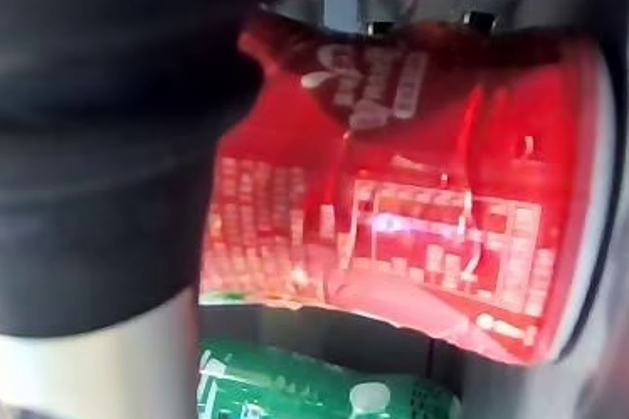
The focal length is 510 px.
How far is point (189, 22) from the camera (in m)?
0.051
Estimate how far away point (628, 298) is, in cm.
7.5
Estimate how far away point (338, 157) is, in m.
0.088
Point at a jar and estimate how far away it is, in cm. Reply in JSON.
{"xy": [439, 197], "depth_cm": 8.3}
